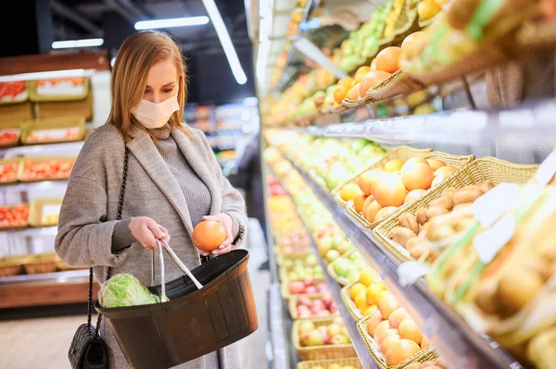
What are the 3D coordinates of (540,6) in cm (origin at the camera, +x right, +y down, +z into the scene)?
(32, -22, 63)

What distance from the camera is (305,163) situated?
392 cm

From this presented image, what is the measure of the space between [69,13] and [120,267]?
1169cm

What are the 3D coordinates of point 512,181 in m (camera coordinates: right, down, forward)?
(0.61, -0.01, 1.35)

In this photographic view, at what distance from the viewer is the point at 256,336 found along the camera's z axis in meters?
4.64

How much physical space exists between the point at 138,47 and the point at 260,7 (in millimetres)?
2044

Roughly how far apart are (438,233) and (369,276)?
1.41m

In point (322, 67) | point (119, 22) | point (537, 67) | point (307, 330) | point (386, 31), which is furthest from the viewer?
point (119, 22)

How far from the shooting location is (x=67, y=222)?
1802 mm

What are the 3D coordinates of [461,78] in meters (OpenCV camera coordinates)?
(0.32, -0.19, 0.91)

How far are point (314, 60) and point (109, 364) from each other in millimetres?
3011

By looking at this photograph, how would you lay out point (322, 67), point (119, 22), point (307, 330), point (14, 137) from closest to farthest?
1. point (307, 330)
2. point (322, 67)
3. point (14, 137)
4. point (119, 22)

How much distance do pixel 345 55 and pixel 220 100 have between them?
37.6 feet

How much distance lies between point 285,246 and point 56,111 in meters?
2.96

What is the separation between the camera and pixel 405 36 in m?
2.09

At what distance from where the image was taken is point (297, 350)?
10.0 ft

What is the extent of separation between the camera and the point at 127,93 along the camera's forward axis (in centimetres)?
187

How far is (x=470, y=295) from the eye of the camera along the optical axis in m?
0.82

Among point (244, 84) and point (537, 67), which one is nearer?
point (537, 67)

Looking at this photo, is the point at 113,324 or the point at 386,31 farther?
the point at 386,31

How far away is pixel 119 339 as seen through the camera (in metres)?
1.54

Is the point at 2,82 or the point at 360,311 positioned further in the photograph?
the point at 2,82

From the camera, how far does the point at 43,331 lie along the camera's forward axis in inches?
195
